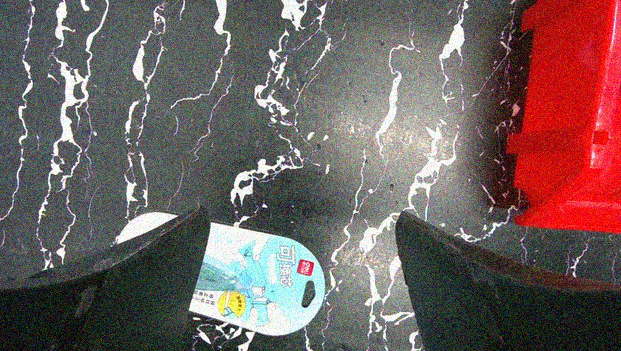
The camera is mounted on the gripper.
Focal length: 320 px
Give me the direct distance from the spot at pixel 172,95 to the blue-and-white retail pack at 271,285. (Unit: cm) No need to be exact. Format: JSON {"answer_cm": 17}
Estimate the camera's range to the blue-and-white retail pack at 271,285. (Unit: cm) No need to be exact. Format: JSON {"answer_cm": 25}
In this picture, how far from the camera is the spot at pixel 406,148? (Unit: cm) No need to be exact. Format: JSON {"answer_cm": 24}
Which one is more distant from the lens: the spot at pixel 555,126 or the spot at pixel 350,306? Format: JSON {"answer": "spot at pixel 350,306"}
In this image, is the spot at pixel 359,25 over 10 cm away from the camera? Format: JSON {"answer": true}
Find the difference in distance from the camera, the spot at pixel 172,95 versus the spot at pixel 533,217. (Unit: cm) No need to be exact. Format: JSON {"answer_cm": 5}
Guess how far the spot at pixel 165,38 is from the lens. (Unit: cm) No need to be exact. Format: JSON {"answer_cm": 24}
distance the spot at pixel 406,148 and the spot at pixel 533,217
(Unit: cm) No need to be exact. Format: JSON {"answer_cm": 9}
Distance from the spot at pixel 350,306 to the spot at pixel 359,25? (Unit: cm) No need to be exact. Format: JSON {"answer_cm": 22}
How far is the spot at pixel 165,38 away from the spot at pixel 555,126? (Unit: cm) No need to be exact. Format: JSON {"answer_cm": 28}
